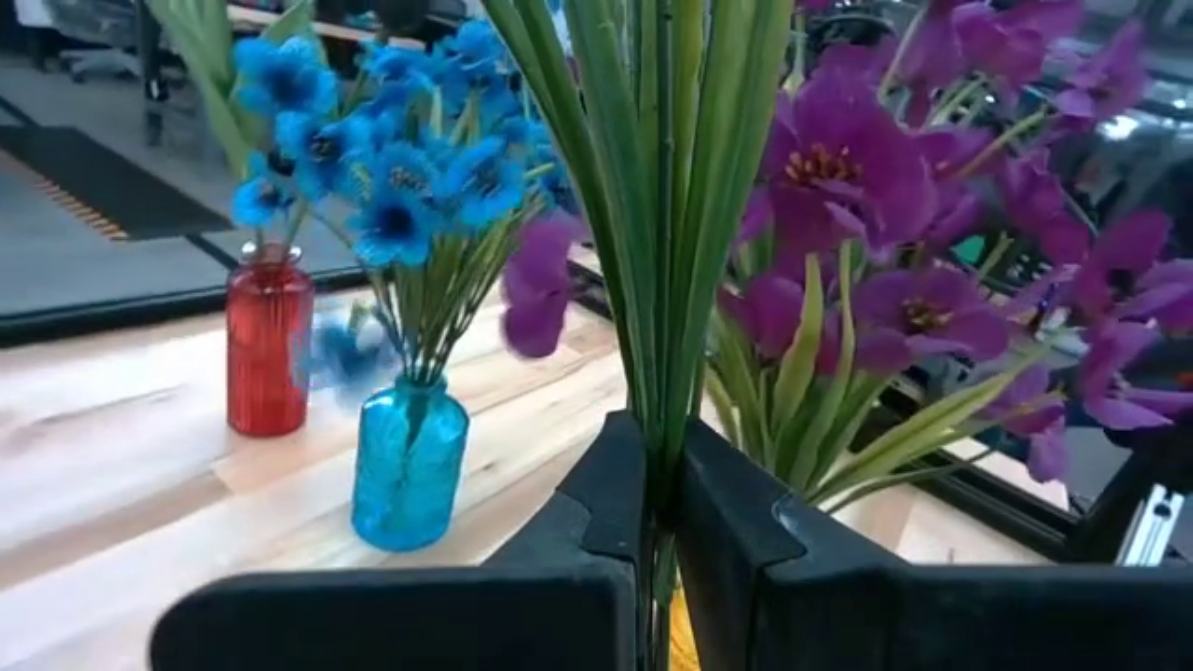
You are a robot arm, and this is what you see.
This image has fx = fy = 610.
Query: Does the width of the blue vase near [412, 418] fall short of 0.1 m? (yes/no)
Result: Yes
Query: To land on the blue vase near [412, 418], should the red vase near [271, 287] move up or down on screen?
Result: down
